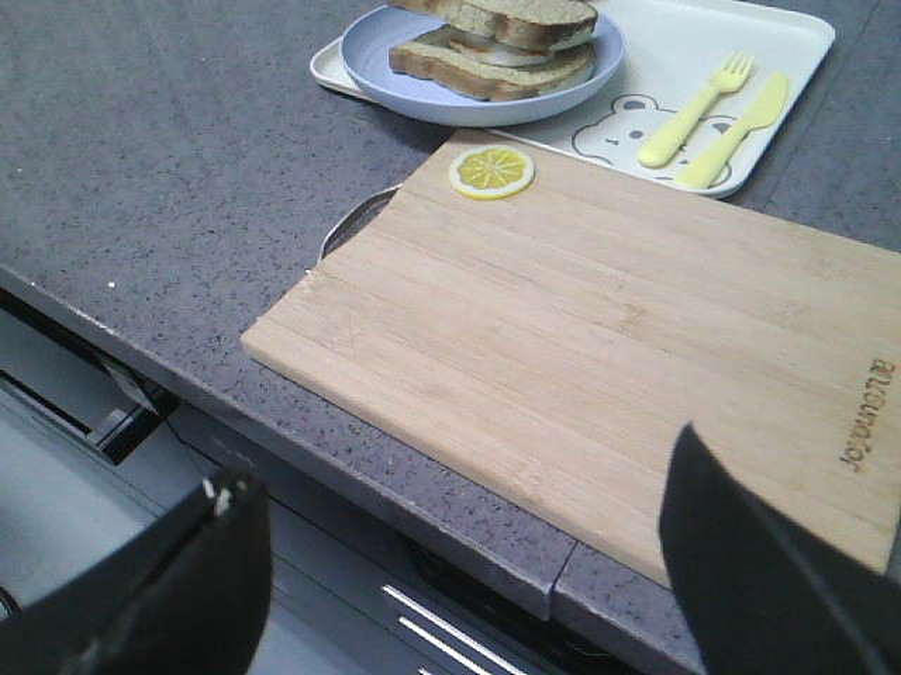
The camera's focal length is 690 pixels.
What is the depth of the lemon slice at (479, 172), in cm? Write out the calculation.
True size ~ 5.8 cm
Opposite edges: (449, 172), (534, 172)
Size in the image = 534 - 449 = 85 px
Distance from the camera = focal length * true size / size in the image = 690 * 5.8 / 85 = 47.1 cm
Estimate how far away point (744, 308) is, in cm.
38.0
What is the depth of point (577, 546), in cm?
32.0
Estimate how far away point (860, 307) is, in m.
0.373
